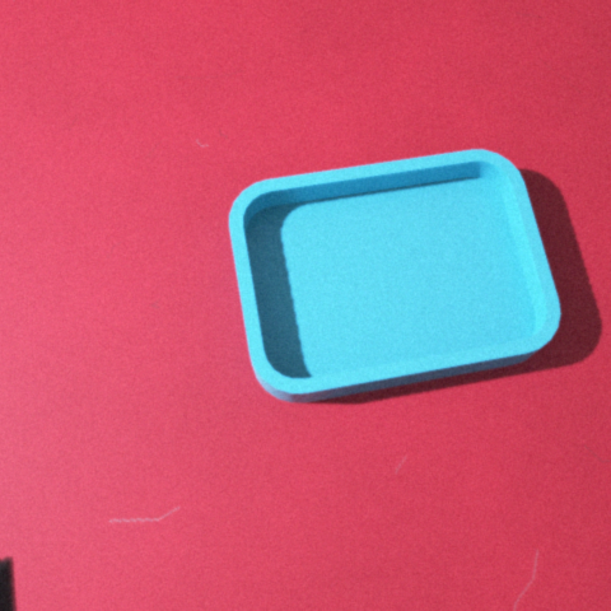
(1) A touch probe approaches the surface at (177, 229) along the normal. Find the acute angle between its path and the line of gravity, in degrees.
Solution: Approximately 0°
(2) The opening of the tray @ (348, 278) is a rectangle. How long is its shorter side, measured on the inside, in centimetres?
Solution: Approximately 5.5 cm
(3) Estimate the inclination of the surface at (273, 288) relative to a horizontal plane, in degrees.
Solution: Approximately 0°
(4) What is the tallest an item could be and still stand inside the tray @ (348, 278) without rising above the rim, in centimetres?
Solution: Approximately 1.0 cm
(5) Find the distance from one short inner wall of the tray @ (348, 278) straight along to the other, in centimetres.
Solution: Approximately 7.9 cm
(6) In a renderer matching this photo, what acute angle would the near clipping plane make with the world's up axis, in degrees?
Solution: Approximately 72°
